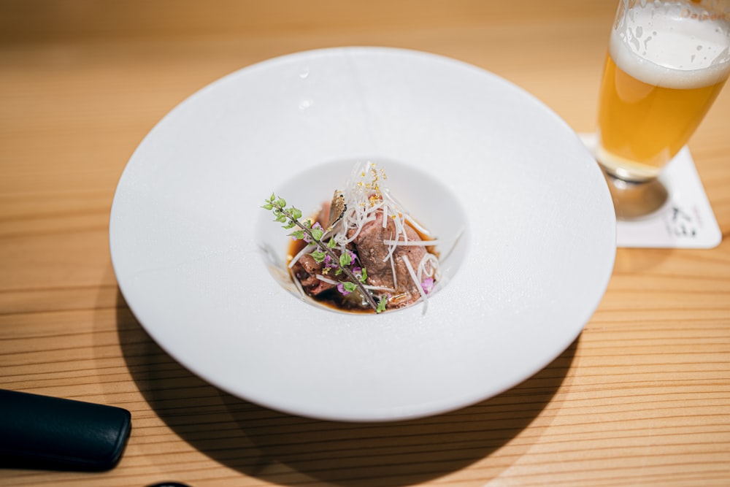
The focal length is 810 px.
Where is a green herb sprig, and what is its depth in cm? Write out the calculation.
Pixel: (323, 247)
Opposite edges: (269, 198), (384, 309)
Size in pixels = sqrt((384 - 269)^2 + (309 - 198)^2) = 160 px
Real size ≈ 8.1 cm
Depth = focal length * real size / size in pixels = 810 * 8.1 / 160 = 41.0 cm
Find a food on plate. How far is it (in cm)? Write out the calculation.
Pixel: (360, 247)
Opposite edges: (263, 205), (437, 281)
Size in pixels = sqrt((437 - 263)^2 + (281 - 205)^2) = 190 px
Real size ≈ 10.1 cm
Depth = focal length * real size / size in pixels = 810 * 10.1 / 190 = 43.1 cm
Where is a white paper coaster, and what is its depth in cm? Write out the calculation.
Pixel: (670, 209)
Opposite edges: (579, 135), (721, 234)
Size in pixels = sqrt((721 - 579)^2 + (234 - 135)^2) = 173 px
Real size ≈ 10.2 cm
Depth = focal length * real size / size in pixels = 810 * 10.2 / 173 = 47.8 cm
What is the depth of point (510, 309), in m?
0.367
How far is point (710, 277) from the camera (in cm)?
44.2
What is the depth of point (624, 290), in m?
0.435
